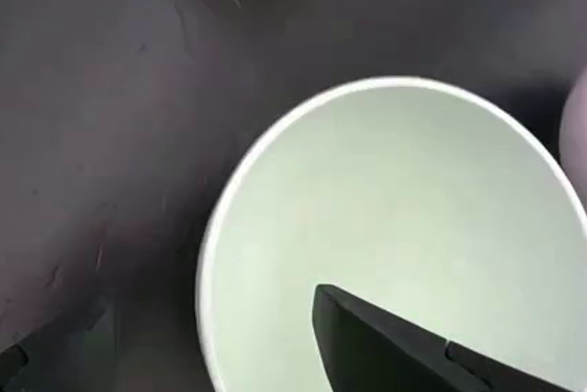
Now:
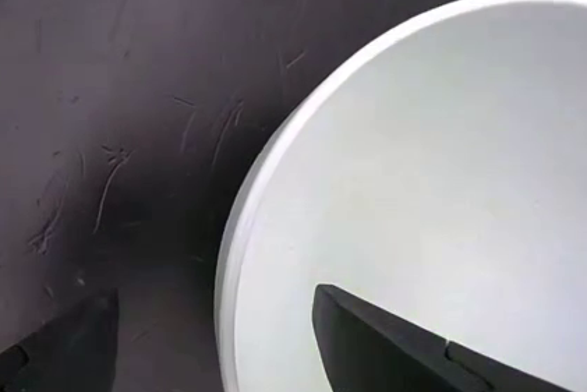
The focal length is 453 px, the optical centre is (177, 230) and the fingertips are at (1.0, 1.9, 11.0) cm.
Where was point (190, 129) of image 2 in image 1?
[168, 190]
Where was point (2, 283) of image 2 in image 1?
[20, 316]
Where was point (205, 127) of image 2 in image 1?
[180, 186]
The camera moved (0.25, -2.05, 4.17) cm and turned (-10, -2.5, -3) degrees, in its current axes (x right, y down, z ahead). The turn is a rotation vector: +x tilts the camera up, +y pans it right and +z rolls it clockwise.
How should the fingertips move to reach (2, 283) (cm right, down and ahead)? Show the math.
Match in image 1: (20, 316)
Lens distortion: small
With the camera's turn undone = (20, 316) rotated by (10, 2.5, 3) degrees = (42, 228)
Parallax in y = 228 - 283 = -55 px
Pixels from centre = 228 - 230 = -2 px
Depth = (focal length × move down - pixels from centre × move ahead) / parallax = (453 × (-2.05) - (-2) × 4.17) / (-55) = (-928.65 - (-8.34)) / (-55) = -920.31 / (-55) = 16.7 cm
Right of the camera = (x - centre x) × depth / focal length = (2 - 177) × 16.7 / 453 = -6.5 cm
Down from the camera = (y - centre y) × depth / focal length = (283 - 230) × 16.7 / 453 = 2.0 cm
Offset = (right, down, depth) - fingertips = (-6.5, 2.0, 16.7) - (1.0, 1.9, 11.0) = (-7.5, 0.1, 5.7) cm
Would closing now pinch that exact spot? no
